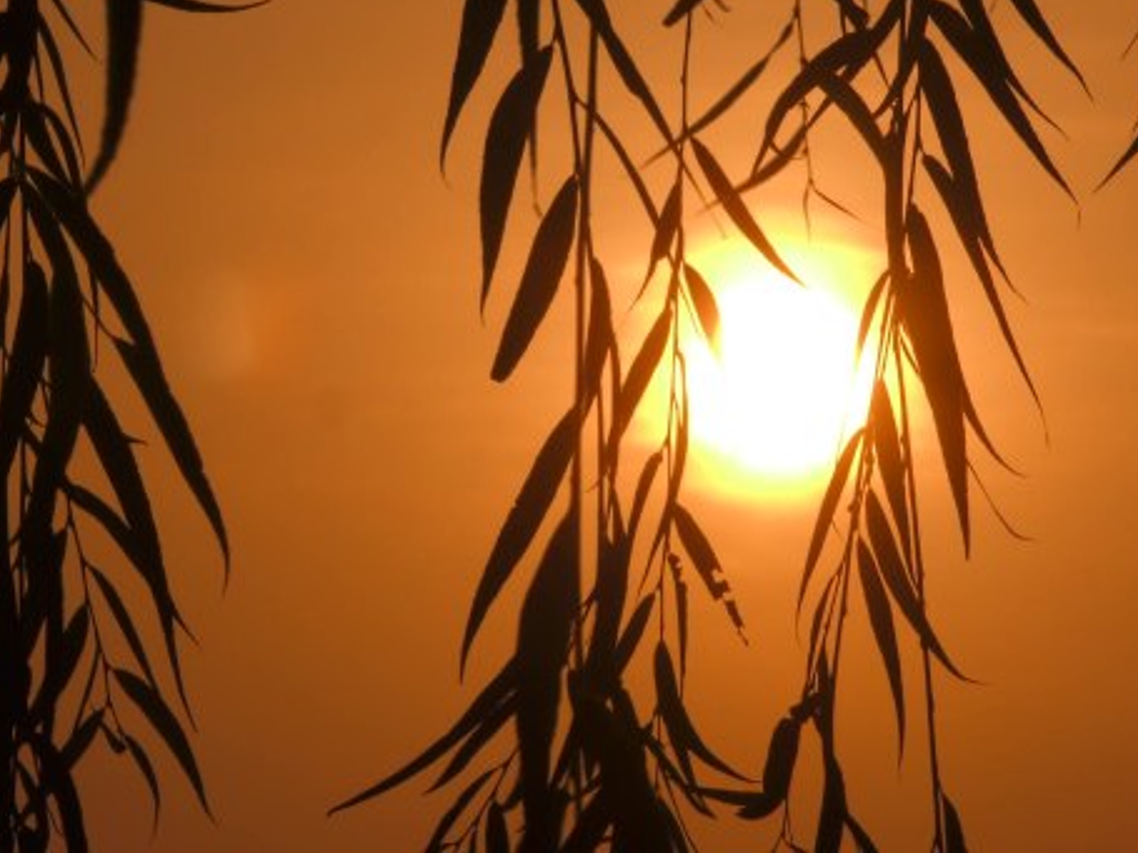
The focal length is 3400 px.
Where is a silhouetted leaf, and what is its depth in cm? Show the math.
Location: (939, 361)
Endpoints: (911, 208), (969, 549)
Size in the image = √((969 - 911)² + (549 - 208)²) = 346 px
Physical size ≈ 10.5 cm
Distance = focal length × physical size / size in the image = 3400 × 10.5 / 346 = 103.2 cm
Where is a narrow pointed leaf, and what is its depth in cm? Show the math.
Location: (508, 153)
Endpoints: (481, 298), (543, 46)
Size in the image = √((543 - 481)² + (298 - 46)²) = 260 px
Physical size ≈ 7.7 cm
Distance = focal length × physical size / size in the image = 3400 × 7.7 / 260 = 100.7 cm
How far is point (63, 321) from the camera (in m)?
1.03
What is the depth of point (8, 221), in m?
1.04
